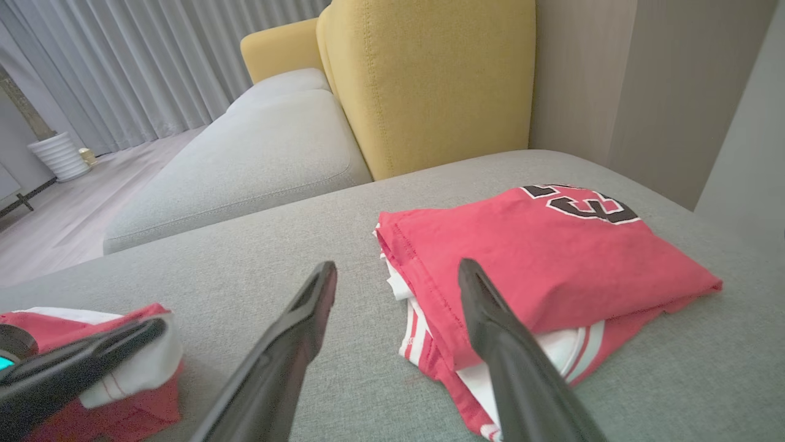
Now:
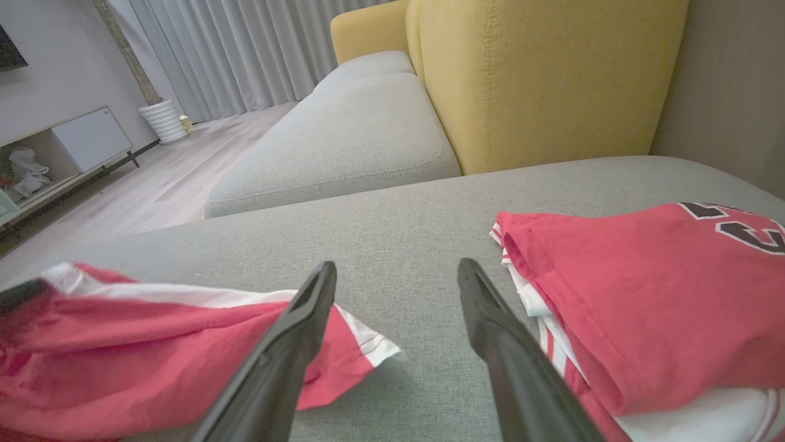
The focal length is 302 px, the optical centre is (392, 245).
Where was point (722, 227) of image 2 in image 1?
[552, 202]
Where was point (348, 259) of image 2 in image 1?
[241, 276]
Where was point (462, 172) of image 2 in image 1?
[372, 179]
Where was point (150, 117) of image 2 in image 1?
[43, 153]
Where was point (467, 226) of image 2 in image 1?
[356, 229]
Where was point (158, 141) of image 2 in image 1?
[55, 179]
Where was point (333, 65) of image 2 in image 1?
[249, 85]
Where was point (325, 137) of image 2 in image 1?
[232, 159]
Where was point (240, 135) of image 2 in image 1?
[151, 164]
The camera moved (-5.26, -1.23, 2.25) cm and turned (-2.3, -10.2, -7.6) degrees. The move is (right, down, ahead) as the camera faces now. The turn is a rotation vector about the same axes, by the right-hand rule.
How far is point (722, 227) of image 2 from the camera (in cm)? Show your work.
In image 1: (552, 202)
Lens distortion: too large to triangulate
Estimated depth ≈ 20.2 cm
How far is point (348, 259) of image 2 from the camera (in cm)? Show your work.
In image 1: (241, 276)
Lens distortion: small
Corrected for the turn = (241, 276) rotated by (2.3, 10.2, 7.6) degrees = (302, 247)
Parallax in x = 302 - 348 = -46 px
Pixels from centre = 302 - 392 = -90 px
Depth = (focal length * move right - pixels from centre * move ahead) / parallax = (302 * (-5.26) - (-90) * 2.25) / (-46) = (-1588.52 - (-202.5)) / (-46) = -1386.02 / (-46) = 30.1 cm
